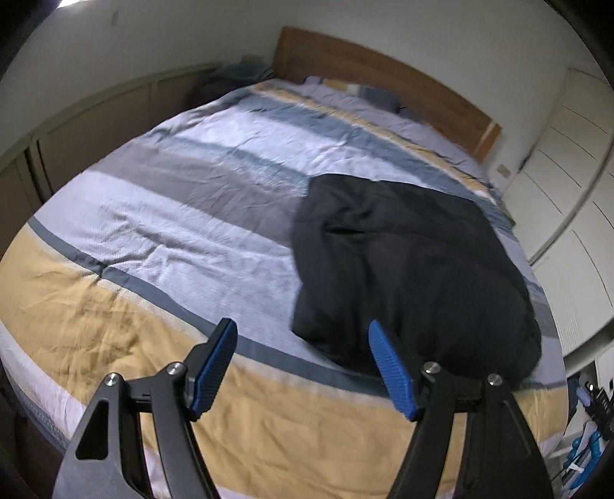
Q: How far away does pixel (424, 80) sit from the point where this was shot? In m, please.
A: 1.163 m.
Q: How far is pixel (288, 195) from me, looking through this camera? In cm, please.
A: 49.4 cm.
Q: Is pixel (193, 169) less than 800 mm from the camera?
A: Yep.
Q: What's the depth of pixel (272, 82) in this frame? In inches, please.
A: 45.9 in.
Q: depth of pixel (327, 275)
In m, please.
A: 0.253 m.
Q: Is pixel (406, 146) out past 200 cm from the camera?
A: Nope.
